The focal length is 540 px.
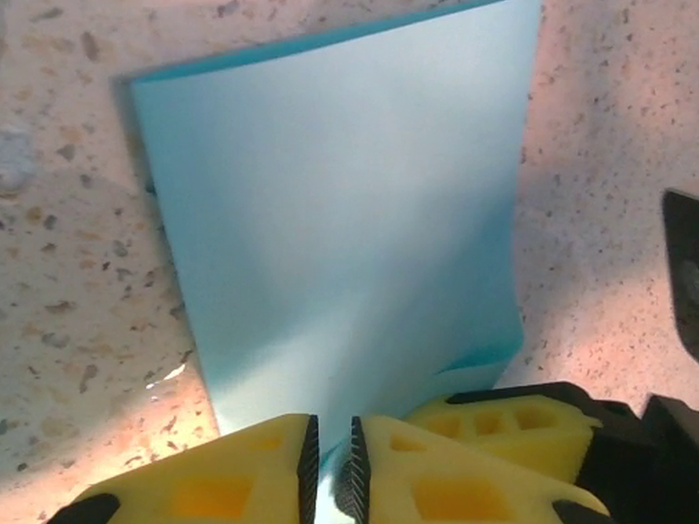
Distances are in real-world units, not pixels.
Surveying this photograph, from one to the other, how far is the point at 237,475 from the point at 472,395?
10.0cm

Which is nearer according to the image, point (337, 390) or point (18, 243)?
point (18, 243)

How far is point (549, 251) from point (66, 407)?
14.5 centimetres

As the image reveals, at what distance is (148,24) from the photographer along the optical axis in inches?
2.96

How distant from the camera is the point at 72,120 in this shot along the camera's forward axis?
73 millimetres

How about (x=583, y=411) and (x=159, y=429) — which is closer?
(x=159, y=429)

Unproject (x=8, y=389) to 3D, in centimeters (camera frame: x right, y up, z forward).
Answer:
(-5.2, -1.9, 8.0)

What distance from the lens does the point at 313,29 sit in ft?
0.305

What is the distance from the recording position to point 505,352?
0.176 meters

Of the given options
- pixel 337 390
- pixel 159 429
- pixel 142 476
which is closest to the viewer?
pixel 142 476

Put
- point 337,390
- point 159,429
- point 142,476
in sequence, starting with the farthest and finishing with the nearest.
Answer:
1. point 337,390
2. point 159,429
3. point 142,476

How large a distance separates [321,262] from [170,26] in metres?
0.054

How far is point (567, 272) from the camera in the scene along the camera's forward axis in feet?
0.618

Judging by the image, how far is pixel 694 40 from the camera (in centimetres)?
19.4

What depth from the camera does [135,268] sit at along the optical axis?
0.087 meters

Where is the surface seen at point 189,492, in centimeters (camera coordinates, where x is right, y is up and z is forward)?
(-2.1, -3.0, 7.0)

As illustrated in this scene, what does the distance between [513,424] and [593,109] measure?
9.6 cm

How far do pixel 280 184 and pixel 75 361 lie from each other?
4.6 cm

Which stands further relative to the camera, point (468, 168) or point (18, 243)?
point (468, 168)

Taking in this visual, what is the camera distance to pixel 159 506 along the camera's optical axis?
63mm

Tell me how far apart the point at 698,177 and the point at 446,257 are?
0.171m

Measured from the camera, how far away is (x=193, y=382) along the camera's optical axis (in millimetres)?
102

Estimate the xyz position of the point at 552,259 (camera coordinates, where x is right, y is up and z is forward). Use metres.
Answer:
(0.066, 0.001, 0.179)
